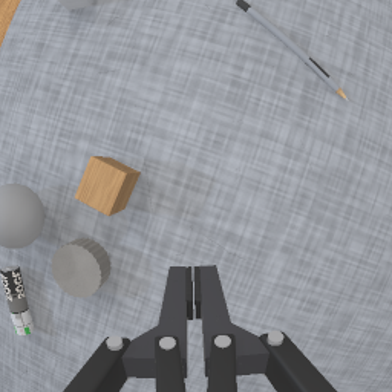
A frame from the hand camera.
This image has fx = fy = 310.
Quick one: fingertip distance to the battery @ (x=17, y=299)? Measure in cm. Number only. 22.6
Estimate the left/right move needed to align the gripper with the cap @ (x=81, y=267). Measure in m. 0.089 left
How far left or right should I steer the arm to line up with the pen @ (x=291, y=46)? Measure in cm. 8.2 right
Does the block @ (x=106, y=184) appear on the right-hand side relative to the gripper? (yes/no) No.
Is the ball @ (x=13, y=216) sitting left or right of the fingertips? left
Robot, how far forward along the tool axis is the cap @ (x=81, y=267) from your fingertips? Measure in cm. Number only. 9.9
